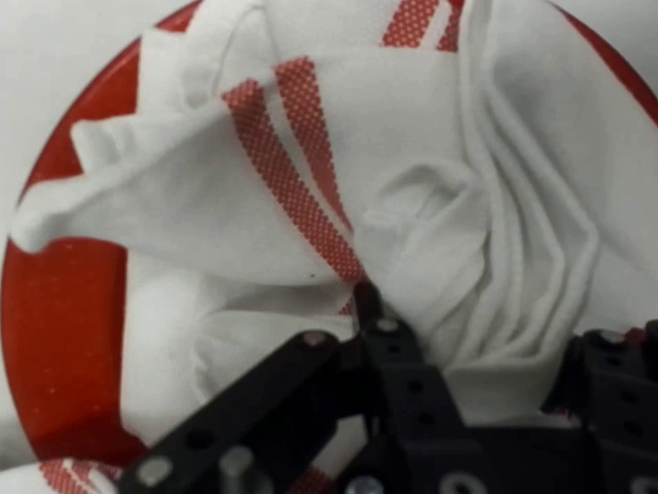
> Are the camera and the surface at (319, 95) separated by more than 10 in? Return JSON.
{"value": false}
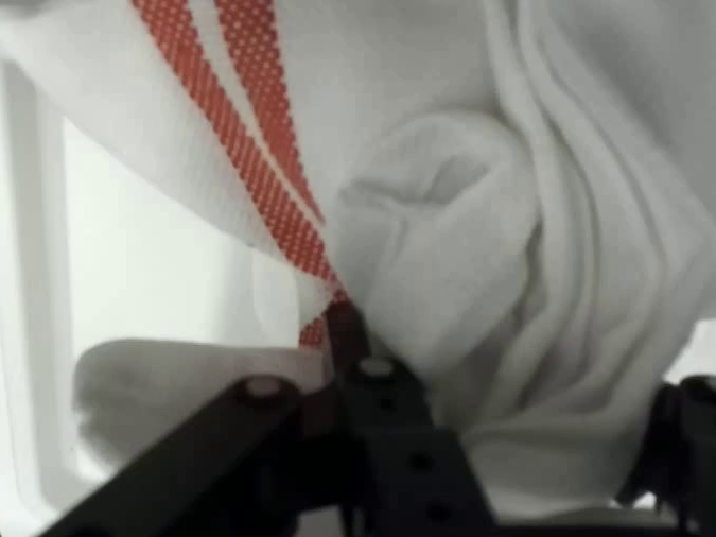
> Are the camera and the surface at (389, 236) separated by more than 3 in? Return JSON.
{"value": true}
